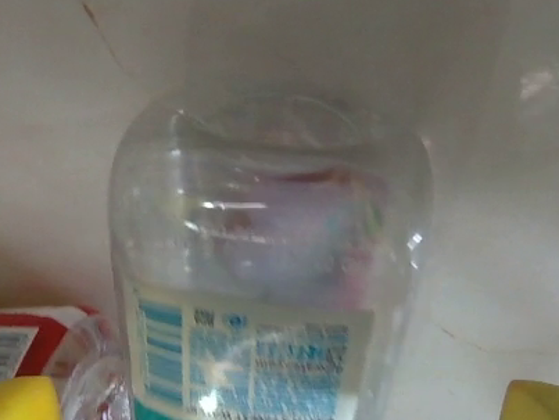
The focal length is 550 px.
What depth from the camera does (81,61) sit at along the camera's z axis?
120mm

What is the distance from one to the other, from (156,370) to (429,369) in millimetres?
91

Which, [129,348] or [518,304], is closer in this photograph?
[129,348]

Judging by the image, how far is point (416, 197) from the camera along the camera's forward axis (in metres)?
0.127

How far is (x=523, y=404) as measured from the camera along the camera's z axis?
0.087 meters

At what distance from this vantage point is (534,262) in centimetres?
13.2

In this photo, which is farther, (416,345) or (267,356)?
(416,345)

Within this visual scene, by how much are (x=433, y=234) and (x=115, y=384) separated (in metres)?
0.092

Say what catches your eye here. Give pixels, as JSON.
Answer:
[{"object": "clear blue-labelled bottle", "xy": [262, 337]}]

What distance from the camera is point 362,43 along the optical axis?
11.1cm

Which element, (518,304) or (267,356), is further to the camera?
(518,304)

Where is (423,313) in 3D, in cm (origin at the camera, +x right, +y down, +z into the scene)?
(3.8, 2.8, 14.5)

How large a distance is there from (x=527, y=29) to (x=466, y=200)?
0.039 m

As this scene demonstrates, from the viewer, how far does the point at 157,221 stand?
0.284 ft

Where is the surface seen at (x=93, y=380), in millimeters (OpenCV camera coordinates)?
(-47, 43, 136)

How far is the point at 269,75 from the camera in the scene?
11.7cm

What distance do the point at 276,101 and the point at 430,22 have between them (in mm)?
35

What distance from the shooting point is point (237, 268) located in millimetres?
83
